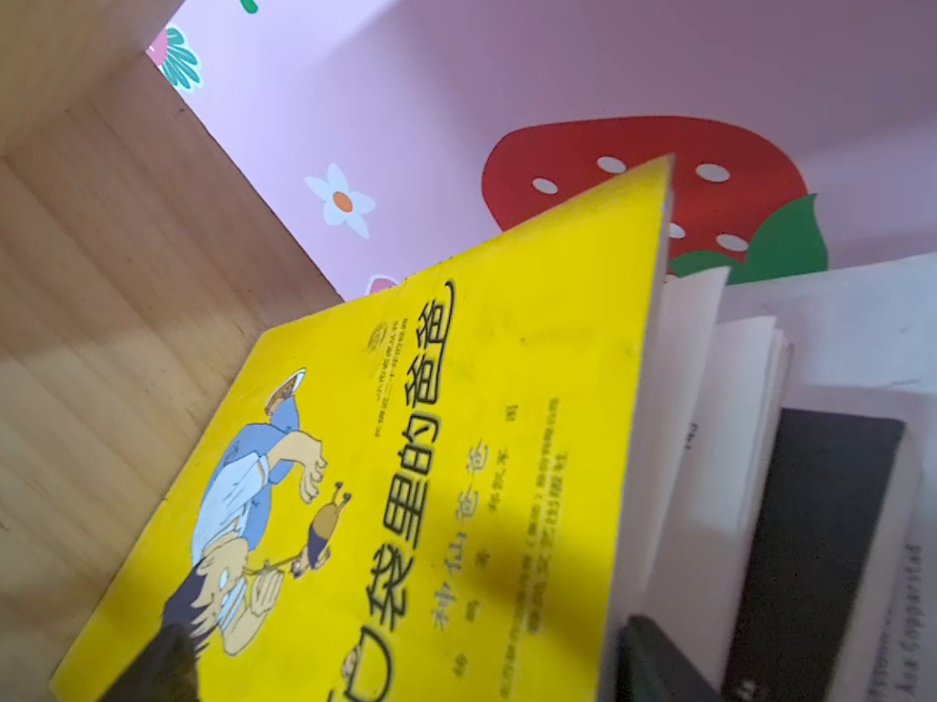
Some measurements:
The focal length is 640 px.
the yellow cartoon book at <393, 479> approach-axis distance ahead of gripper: 0.05 m.
